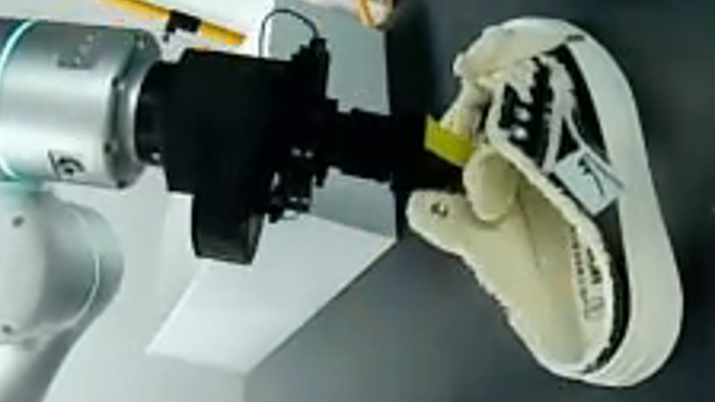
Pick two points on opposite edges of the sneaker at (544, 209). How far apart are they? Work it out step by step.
Actual span ≈ 13.1 cm
Opposite edges: (428, 240), (650, 183)
Span in pixels = √((650 - 428)² + (240 - 183)²) = 229 px
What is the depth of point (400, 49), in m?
0.72
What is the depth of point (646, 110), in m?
0.37
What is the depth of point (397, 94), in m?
0.69
